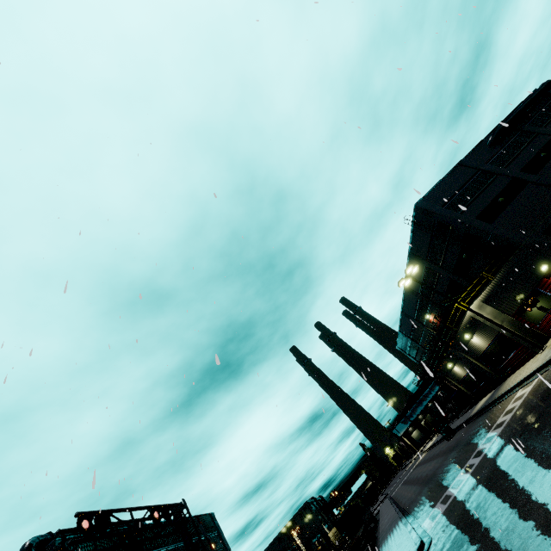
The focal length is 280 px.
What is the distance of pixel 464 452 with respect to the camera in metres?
19.7

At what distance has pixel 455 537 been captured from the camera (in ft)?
32.8

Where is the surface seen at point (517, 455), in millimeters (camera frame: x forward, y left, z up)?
(10258, -9024, -6684)

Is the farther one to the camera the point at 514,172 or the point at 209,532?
the point at 209,532

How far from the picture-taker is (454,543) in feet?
31.8

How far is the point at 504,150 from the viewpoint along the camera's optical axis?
31000 mm

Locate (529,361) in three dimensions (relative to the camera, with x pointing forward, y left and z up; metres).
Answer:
(21.19, -19.50, -6.59)

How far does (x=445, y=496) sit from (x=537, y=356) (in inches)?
438

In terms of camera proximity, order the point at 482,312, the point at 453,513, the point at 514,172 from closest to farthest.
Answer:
the point at 453,513 → the point at 482,312 → the point at 514,172

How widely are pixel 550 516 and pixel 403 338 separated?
53.7 metres

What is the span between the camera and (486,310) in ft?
70.2

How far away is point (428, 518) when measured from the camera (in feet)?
50.7

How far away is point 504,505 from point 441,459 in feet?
81.8

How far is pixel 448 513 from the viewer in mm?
12836

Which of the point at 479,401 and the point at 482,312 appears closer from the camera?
the point at 482,312

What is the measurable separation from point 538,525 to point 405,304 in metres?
42.6

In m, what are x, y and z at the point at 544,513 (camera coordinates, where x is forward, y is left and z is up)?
(6.28, -6.13, -5.43)

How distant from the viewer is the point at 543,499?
22.0ft

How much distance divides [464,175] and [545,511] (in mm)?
32685

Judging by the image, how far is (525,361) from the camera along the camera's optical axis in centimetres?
2148

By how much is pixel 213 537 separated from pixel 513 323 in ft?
139

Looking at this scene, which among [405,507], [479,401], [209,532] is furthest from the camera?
[209,532]

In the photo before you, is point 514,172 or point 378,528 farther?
point 378,528
